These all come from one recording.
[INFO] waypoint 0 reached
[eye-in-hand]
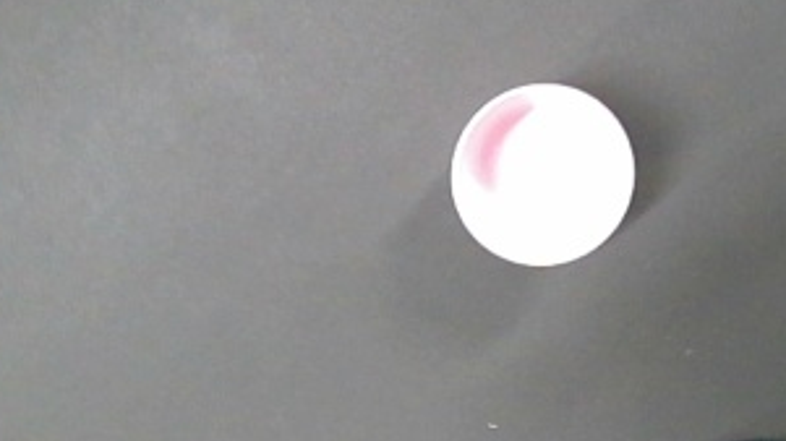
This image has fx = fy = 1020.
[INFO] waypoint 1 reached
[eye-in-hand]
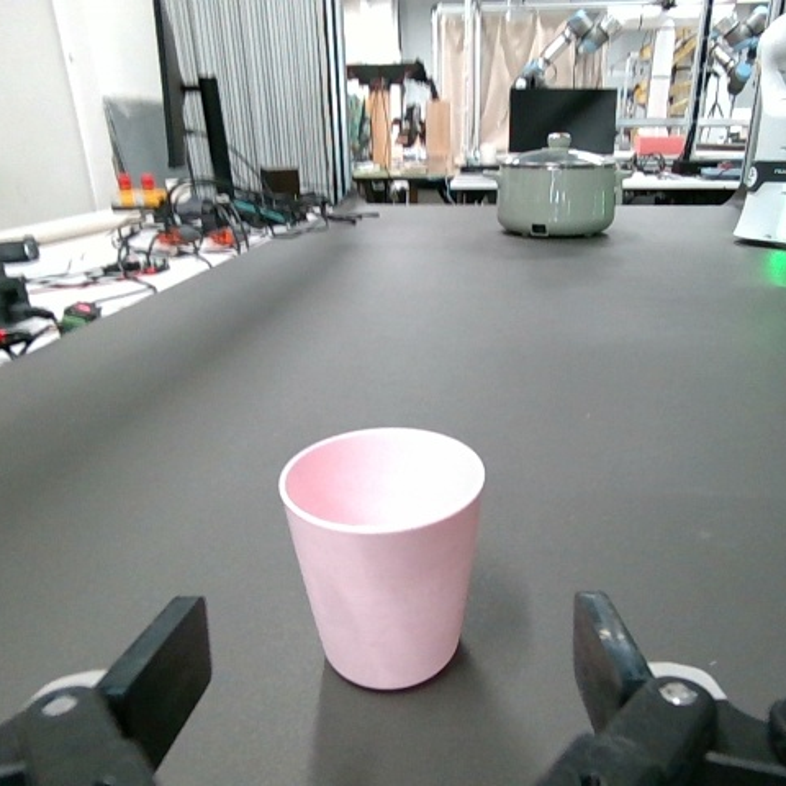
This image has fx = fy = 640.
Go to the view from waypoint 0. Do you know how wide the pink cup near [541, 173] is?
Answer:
7.8 centimetres, roughly.
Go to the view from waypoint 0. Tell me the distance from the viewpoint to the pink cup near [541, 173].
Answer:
About 43.0 centimetres.
